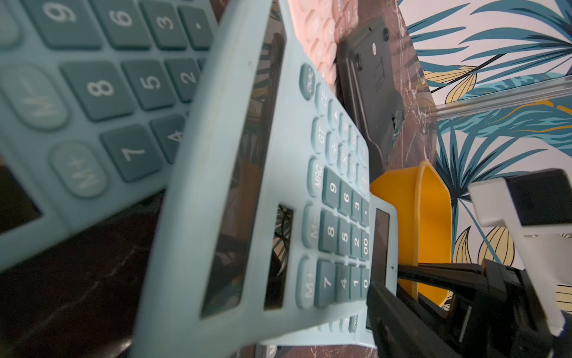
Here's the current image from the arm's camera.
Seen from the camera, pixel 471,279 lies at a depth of fifteen centimetres.
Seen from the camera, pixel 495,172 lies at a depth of fifty-seven centimetres.
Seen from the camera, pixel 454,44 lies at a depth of forty-seven centimetres.
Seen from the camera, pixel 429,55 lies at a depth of fifty centimetres.
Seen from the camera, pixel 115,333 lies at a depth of nine centimetres.
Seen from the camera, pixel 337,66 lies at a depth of sixteen centimetres.
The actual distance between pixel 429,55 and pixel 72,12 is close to sixty-six centimetres.
